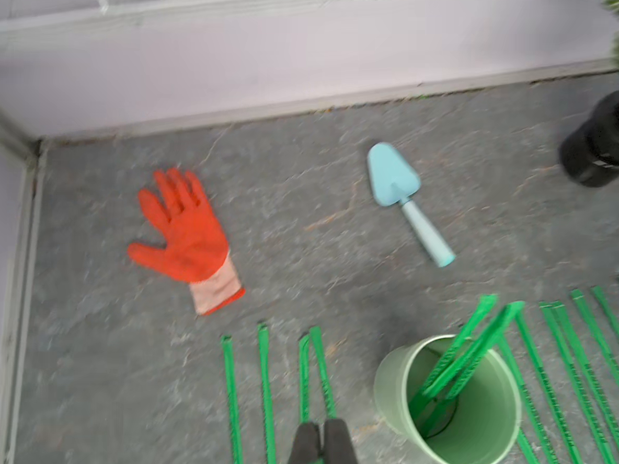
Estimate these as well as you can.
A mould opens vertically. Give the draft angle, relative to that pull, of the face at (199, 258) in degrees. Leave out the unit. 89
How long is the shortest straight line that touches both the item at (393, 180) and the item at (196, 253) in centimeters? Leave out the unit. 23.0
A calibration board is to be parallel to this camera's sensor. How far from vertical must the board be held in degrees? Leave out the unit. 69
